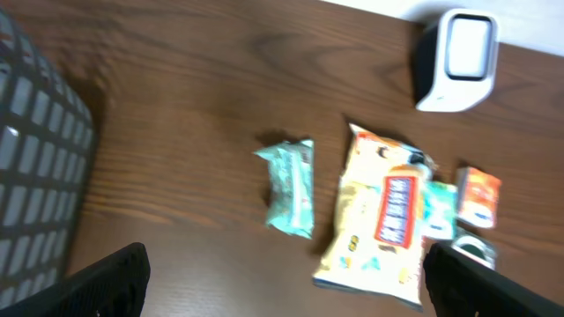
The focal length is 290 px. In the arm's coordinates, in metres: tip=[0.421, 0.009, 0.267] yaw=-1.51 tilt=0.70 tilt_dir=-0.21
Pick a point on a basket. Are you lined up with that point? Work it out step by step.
Basket: at (36, 176)
Spot straight below the gripper: (233, 231)
Gap right in the image ≈ -0.156 m
Gap up in the image ≈ 0.044 m
Image right, in the arm's axes = (cos(yaw), sin(yaw)) = (cos(-1.51), sin(-1.51)) = (0.061, -0.998)
Image up, in the arm's axes = (-sin(yaw), cos(yaw)) = (0.998, 0.061)
Move = gap right × image right + gap up × image up = -0.156 × (0.061, -0.998) + 0.044 × (0.998, 0.061) = (0.034, 0.158) m
New position = tip + move = (0.421, 0.009) + (0.034, 0.158) = (0.455, 0.167) m
Distance to move = √(0.034² + 0.158²) = 0.162 m
Lined up (within 0.02 m)? 0.162 ≥ 0.02, so no
